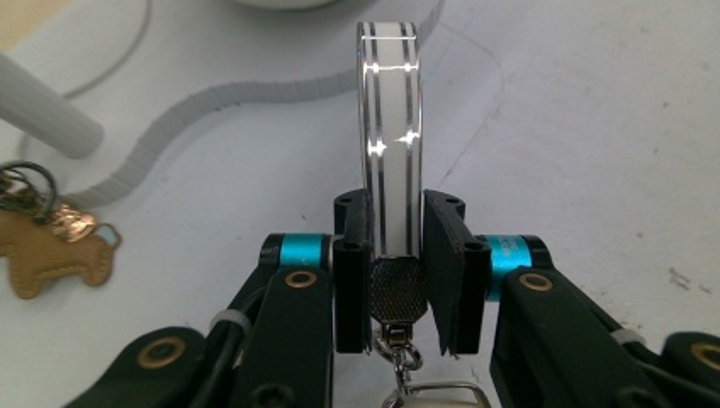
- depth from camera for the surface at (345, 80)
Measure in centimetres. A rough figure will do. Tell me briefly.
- Around 18 centimeters.
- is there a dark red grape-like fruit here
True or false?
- false
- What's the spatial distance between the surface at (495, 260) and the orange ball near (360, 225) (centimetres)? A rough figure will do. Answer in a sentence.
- I'd need a view that shows the orange ball, and this one doesn't.
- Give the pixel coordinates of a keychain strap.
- (388, 135)
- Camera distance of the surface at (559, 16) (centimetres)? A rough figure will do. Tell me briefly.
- Roughly 19 centimeters from the viewpoint.
